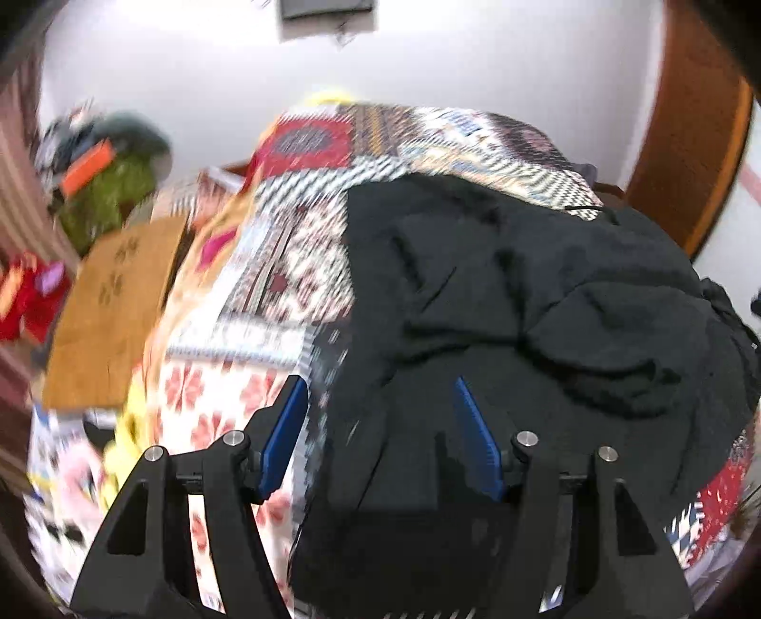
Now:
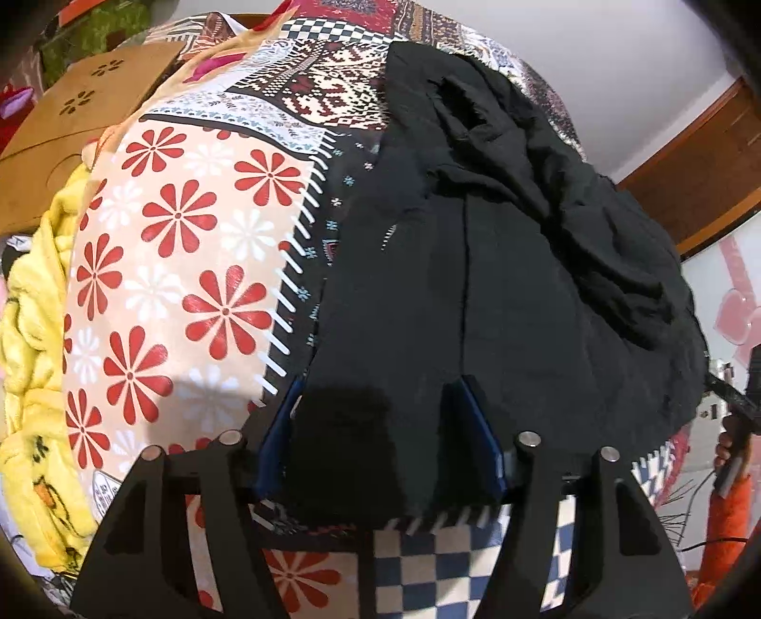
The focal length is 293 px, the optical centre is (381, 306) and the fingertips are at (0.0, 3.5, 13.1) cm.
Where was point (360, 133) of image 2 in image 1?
[331, 325]
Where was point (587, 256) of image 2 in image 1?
[561, 364]
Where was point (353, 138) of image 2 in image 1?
[326, 333]
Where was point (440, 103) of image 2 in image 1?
[392, 260]
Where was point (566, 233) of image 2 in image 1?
[535, 350]
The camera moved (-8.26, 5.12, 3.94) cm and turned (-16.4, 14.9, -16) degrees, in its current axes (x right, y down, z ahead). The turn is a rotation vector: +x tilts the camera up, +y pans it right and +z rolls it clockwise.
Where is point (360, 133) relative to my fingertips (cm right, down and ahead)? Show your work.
Same point in image 1: (331, 325)
Lens distortion: large, but it has little effect on this depth
Corrected for the turn = (331, 325) rotated by (16.4, -14.9, 16) degrees = (253, 210)
Disparity in x = 253 - 360 = -107 px
Pixels from centre = 253 - 381 = -128 px
Depth = (focal length * move right - pixels from centre * move ahead) / disparity = (293 * (-8.26) - (-128) * 3.94) / (-107) = (-2420.18 - (-504.32)) / (-107) = -1915.86 / (-107) = 17.9 cm
Right of the camera ~ -1.5 cm
Down from the camera ~ -12.2 cm
Offset = (right, down, depth) - fingertips = (-1.5, -12.2, 17.9) - (0.0, 3.5, 13.1) = (-1.5, -15.7, 4.8) cm
Would closing now pinch that exact spot? no
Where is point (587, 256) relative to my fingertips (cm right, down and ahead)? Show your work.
Same point in image 1: (561, 364)
Lens distortion: too large to triangulate
Depth by eye ~ 17.6 cm
Right of the camera ~ 15.4 cm
Down from the camera ~ -3.8 cm
Offset = (right, down, depth) - fingertips = (15.4, -3.8, 17.6) - (0.0, 3.5, 13.1) = (15.4, -7.3, 4.5) cm
Would closing now pinch that exact spot? no
